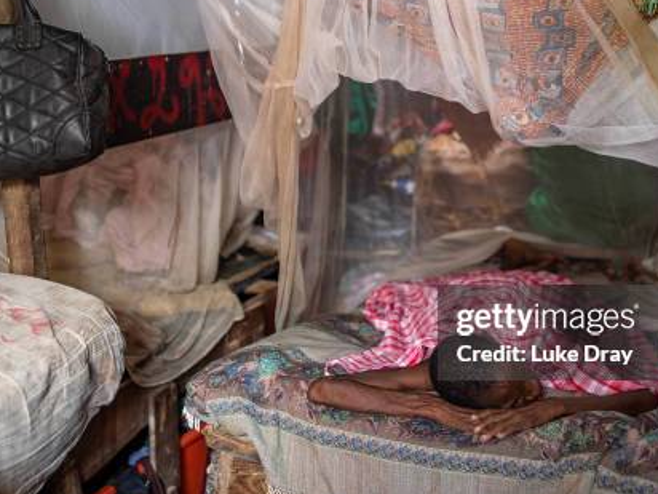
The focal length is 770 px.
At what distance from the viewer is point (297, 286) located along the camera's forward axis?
8.99 ft

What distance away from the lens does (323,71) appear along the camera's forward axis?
2054mm

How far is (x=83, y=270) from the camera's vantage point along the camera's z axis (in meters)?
3.15

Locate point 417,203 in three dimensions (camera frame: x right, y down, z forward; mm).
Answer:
(524, -255, 4497)

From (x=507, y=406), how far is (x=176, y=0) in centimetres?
175

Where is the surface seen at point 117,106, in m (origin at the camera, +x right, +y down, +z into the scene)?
(-0.66, -0.44, 2.41)

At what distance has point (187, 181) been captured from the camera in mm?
3253

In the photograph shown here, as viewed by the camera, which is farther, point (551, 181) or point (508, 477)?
point (551, 181)

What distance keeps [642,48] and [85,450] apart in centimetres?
207

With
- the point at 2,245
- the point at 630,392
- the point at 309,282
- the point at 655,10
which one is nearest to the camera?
the point at 655,10

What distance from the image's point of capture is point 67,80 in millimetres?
1827

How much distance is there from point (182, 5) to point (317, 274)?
4.72 ft

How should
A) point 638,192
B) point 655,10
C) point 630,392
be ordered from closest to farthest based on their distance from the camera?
point 655,10, point 630,392, point 638,192

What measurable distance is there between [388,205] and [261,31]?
7.82ft

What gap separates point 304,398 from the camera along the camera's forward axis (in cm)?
229

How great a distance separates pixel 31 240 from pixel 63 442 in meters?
0.61

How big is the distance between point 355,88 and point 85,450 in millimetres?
2468

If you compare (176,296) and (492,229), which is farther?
(492,229)

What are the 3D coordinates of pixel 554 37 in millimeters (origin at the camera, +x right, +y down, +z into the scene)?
(551, -510, 1835)

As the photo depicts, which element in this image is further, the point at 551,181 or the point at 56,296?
the point at 551,181

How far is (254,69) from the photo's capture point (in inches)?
87.7

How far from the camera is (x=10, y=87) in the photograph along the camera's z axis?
182 centimetres

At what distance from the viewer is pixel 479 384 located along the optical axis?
87.1 inches
